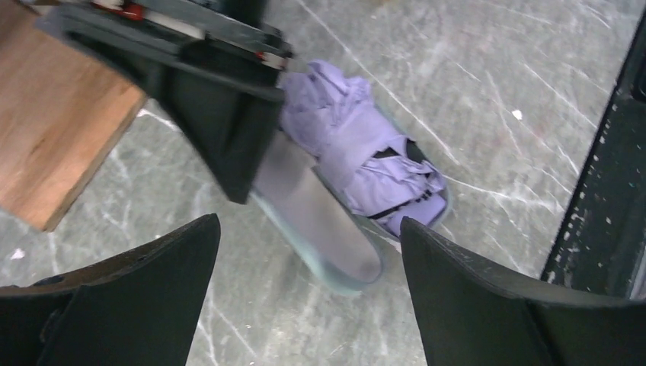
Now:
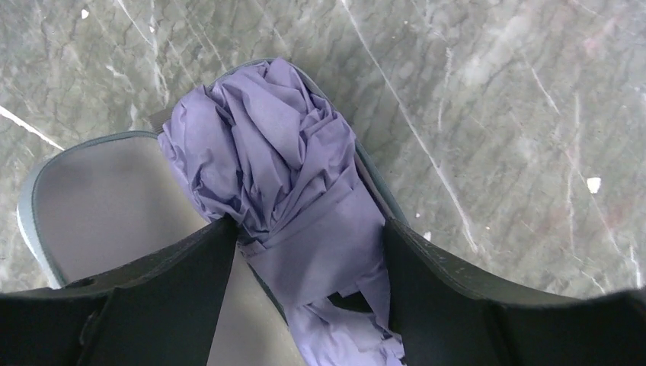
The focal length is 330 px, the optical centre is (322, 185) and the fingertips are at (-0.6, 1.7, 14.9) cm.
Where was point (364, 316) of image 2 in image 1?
[395, 158]
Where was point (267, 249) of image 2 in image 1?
[327, 146]
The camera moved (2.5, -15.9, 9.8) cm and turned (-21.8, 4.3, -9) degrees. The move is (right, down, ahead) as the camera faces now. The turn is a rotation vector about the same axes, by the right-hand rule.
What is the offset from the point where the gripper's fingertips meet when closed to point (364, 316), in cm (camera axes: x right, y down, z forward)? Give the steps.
Same point in image 1: (395, 158)
Lens distortion: small
Corrected for the turn = (395, 158) rotated by (21.8, -4.3, 9) degrees = (390, 34)
Shift in y = 34 − 316 = -282 px
Pixels from centre = 34 − 185 = -151 px
Depth = (focal length × move down − pixels from centre × move ahead) / shift = (330 × (-15.9) − (-151) × 9.8) / (-282) = (-5247 − (-1479.8)) / (-282) = -3767.2 / (-282) = 13.4 cm
Right of the camera = (x − centre x) × depth / focal length = (364 − 322) × 13.4 / 330 = 1.7 cm
Down from the camera = (y − centre y) × depth / focal length = (316 − 185) × 13.4 / 330 = 5.3 cm
From the fingertips = (right, down, depth) − fingertips = (1.7, 5.3, 13.4) − (-0.6, 1.7, 14.9) = (2.3, 3.6, -1.5) cm
Would the fingertips close on that exact spot? maybe
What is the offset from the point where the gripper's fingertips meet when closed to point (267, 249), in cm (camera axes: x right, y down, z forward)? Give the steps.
Same point in image 1: (327, 146)
Lens distortion: small
Corrected for the turn = (327, 146) rotated by (21.8, -4.3, 9) degrees = (319, 5)
Shift in y = 5 − 249 = -244 px
Pixels from centre = 5 − 185 = -180 px
Depth = (focal length × move down − pixels from centre × move ahead) / shift = (330 × (-15.9) − (-180) × 9.8) / (-244) = (-5247 − (-1764)) / (-244) = -3483 / (-244) = 14.3 cm
Right of the camera = (x − centre x) × depth / focal length = (267 − 322) × 14.3 / 330 = -2.4 cm
Down from the camera = (y − centre y) × depth / focal length = (249 − 185) × 14.3 / 330 = 2.8 cm
From the fingertips = (right, down, depth) − fingertips = (-2.4, 2.8, 14.3) − (-0.6, 1.7, 14.9) = (-1.8, 1.1, -0.6) cm
Would the fingertips close on that exact spot? yes
